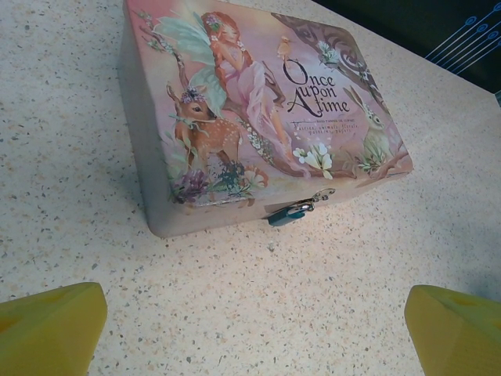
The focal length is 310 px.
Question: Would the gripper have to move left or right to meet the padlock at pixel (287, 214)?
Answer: Right for the padlock at pixel (287, 214).

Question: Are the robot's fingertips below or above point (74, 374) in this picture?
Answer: The robot's fingertips appear above point (74, 374) in the picture.

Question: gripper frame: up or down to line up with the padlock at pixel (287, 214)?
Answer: You'd move down.

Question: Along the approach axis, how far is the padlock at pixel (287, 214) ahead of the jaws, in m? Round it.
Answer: Still 0.16 m.

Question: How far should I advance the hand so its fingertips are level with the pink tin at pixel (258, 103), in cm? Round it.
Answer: Still 17 cm.

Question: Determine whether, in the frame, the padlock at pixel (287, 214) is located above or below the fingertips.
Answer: In the frame, the padlock at pixel (287, 214) is above the fingertips.

